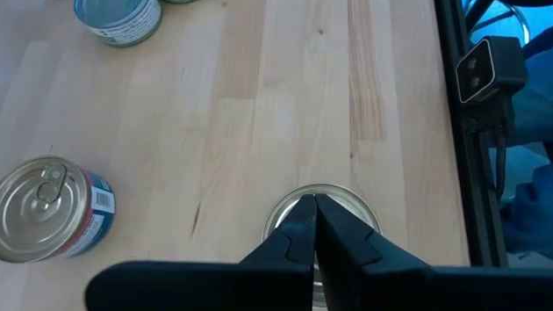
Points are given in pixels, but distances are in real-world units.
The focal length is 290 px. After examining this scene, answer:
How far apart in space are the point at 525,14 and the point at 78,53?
54.41 inches

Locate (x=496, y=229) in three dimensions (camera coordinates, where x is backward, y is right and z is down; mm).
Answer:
(-228, 181, 61)

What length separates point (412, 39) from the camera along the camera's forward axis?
0.981 ft

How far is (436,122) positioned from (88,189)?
31.4 cm

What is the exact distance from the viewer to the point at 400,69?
0.29 metres

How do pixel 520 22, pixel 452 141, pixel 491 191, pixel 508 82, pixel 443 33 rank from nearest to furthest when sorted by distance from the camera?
1. pixel 508 82
2. pixel 491 191
3. pixel 452 141
4. pixel 443 33
5. pixel 520 22

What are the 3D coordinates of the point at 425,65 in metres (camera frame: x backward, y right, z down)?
(-0.288, 0.152, -0.092)

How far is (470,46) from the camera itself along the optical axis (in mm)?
288

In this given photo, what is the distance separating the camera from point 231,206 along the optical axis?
0.26 m

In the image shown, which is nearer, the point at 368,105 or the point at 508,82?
the point at 508,82

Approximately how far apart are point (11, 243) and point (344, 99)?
302mm

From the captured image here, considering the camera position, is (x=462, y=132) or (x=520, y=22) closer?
(x=462, y=132)

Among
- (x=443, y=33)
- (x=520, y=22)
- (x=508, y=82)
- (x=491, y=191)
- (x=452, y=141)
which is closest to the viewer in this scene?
(x=508, y=82)

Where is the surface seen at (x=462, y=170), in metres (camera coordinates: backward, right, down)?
(-0.252, 0.167, 0.014)

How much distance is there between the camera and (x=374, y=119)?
0.27 m

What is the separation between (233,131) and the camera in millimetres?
279

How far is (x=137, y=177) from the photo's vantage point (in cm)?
27.1

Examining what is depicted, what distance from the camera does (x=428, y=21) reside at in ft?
1.00

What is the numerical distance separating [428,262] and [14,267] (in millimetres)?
358

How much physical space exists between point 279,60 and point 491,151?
0.719 feet

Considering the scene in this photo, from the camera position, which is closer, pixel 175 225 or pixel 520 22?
pixel 175 225

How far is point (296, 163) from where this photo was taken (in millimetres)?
264

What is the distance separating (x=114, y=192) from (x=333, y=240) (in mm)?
258
